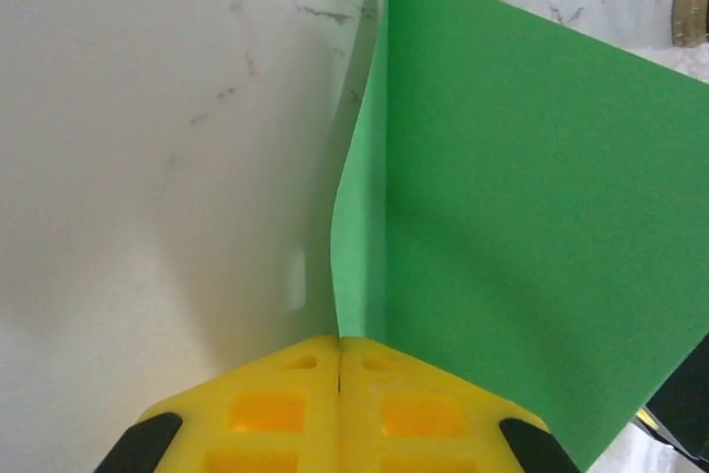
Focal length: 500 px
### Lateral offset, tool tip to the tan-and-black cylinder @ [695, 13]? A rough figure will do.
Right 18 centimeters

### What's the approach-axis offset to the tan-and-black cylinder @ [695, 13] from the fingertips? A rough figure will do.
21 centimeters

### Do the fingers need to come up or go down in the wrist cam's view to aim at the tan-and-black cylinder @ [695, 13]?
Up

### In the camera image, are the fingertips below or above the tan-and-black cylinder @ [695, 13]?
Below

